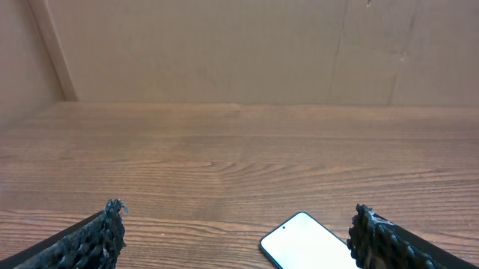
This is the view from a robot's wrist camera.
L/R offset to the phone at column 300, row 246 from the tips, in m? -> 0.066 to the right
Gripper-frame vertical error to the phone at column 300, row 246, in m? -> 0.151 down
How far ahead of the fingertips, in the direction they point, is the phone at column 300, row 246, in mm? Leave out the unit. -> 112
